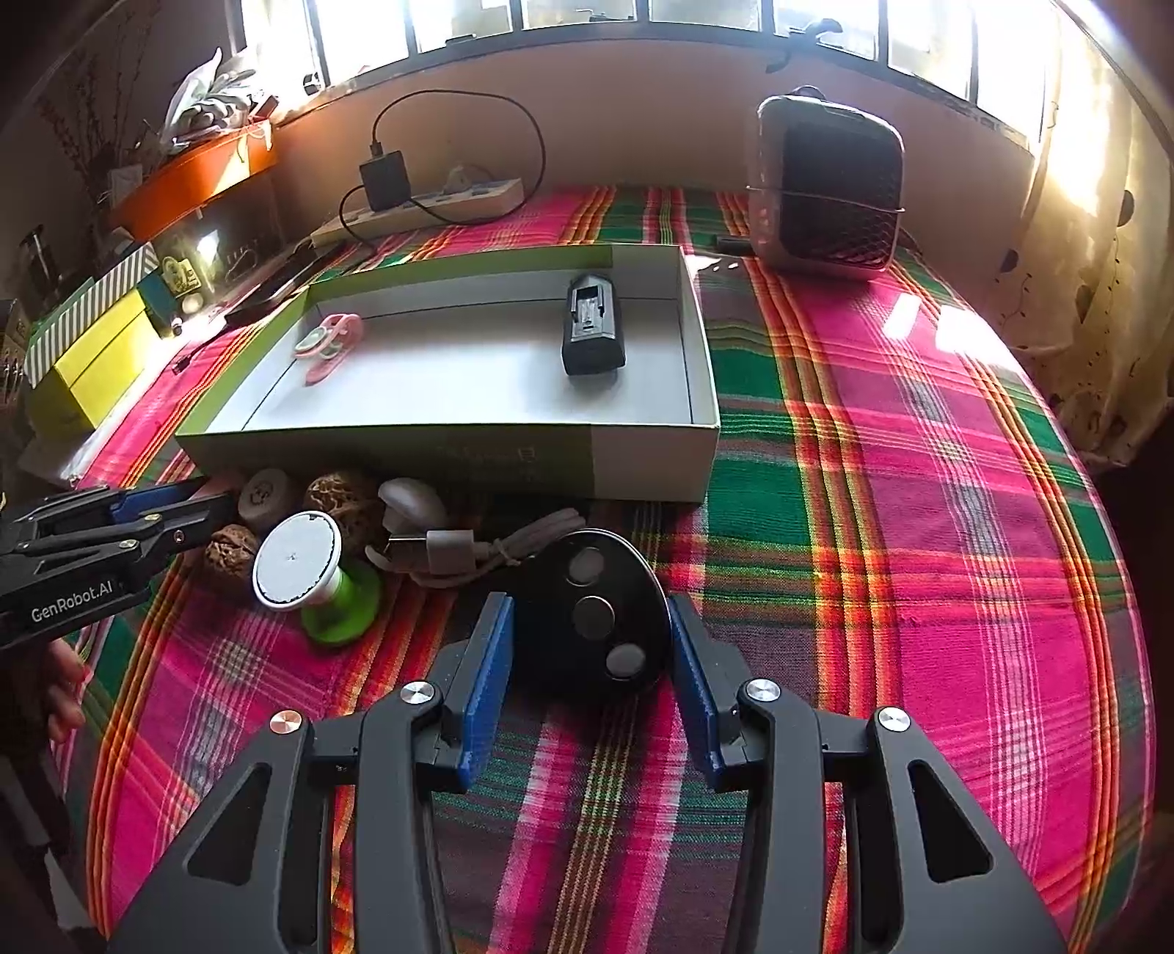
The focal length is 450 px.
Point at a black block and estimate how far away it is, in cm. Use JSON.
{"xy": [591, 334], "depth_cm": 18.2}
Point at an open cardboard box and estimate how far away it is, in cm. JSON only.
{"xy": [456, 455], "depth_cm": 14.0}
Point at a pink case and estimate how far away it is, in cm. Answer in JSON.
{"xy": [331, 345], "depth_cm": 22.0}
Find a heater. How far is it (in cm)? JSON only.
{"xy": [830, 191], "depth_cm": 20.7}
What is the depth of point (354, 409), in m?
0.20
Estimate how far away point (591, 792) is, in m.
0.10
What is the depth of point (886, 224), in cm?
21.6
